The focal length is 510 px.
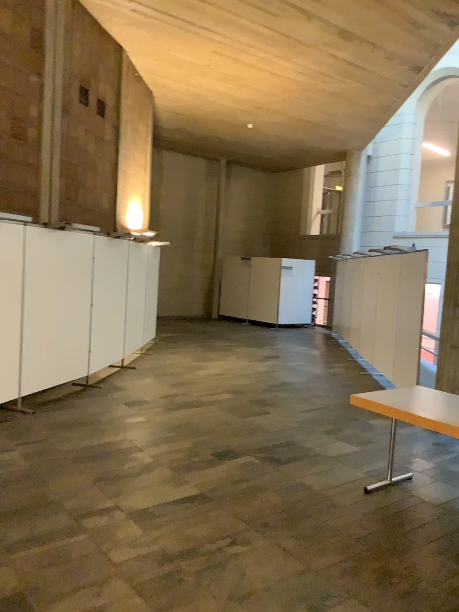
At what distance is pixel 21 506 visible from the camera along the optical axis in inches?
129

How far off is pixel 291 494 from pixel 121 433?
180 cm

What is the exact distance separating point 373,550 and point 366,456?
147 cm

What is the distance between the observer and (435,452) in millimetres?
4645

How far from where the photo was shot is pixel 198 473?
393 centimetres

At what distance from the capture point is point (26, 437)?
175 inches

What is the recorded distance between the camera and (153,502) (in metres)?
3.44

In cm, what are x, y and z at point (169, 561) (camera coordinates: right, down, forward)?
(-32, 143, 277)

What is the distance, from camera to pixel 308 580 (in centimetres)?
268

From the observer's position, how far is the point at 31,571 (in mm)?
2605

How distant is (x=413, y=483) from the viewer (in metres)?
4.00

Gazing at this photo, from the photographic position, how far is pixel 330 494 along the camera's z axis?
3.69 m

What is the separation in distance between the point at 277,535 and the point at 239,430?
1865 millimetres

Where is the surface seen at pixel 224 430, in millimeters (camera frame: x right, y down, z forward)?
(-38, 1274, 4930)

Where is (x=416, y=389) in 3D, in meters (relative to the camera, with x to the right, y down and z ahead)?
(1.52, 0.73, 4.12)
